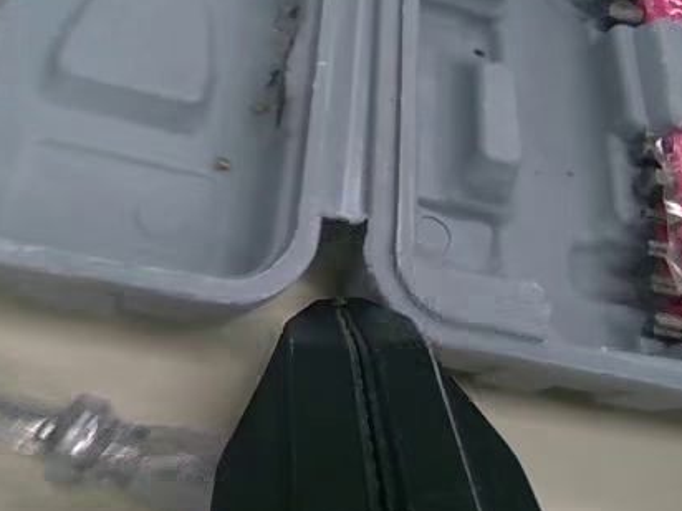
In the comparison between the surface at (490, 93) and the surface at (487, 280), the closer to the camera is the surface at (487, 280).
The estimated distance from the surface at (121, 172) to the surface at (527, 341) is 7 centimetres.
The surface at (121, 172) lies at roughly 11 centimetres from the camera.
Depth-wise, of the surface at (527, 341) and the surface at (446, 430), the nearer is the surface at (446, 430).
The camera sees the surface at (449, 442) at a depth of 6 centimetres.
